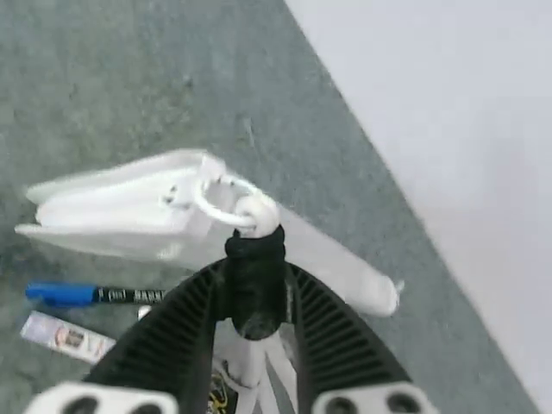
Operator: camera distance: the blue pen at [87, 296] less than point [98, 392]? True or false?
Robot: False
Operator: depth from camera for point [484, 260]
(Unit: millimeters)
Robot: 423mm
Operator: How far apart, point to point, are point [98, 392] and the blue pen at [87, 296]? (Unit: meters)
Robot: 0.233m
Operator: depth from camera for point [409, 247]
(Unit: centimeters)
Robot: 43.4cm
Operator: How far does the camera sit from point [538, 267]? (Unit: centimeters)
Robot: 38.8cm
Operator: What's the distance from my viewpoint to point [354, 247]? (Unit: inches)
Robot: 15.7in
